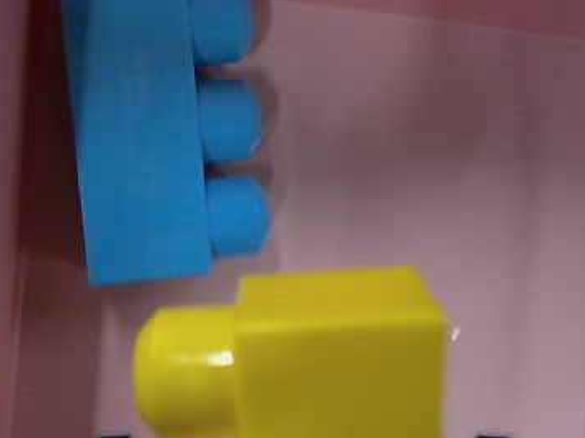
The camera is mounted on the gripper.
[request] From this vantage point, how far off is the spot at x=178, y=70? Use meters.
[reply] 0.230 m
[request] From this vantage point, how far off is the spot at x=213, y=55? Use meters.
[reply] 0.239 m
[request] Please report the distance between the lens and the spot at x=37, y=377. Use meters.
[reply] 0.261 m
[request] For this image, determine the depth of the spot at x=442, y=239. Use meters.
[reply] 0.286 m
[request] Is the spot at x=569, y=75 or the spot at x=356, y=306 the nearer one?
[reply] The spot at x=356, y=306
